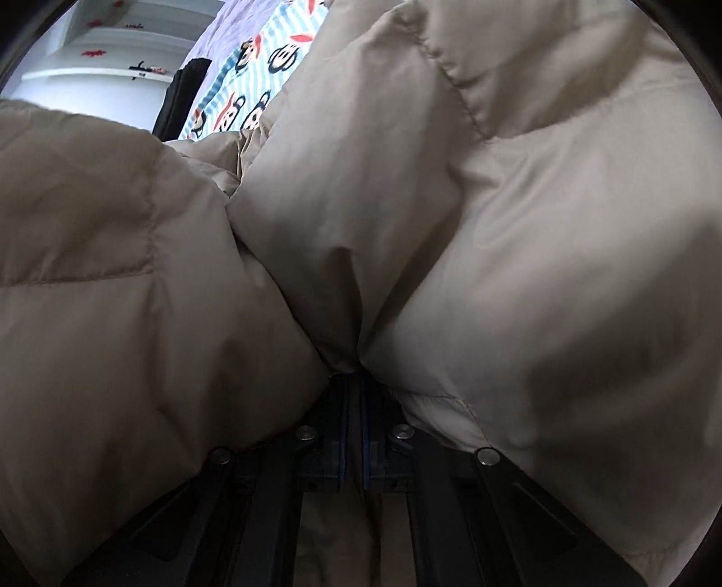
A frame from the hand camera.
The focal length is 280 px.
depth reading for the spot at pixel (x=421, y=199) (inches): 3.0
the black garment at (x=181, y=100) camera range (inches): 16.8
depth reading for the spot at pixel (x=195, y=341) (inches): 2.7
depth reading for the spot at pixel (x=422, y=261) (inches): 3.3
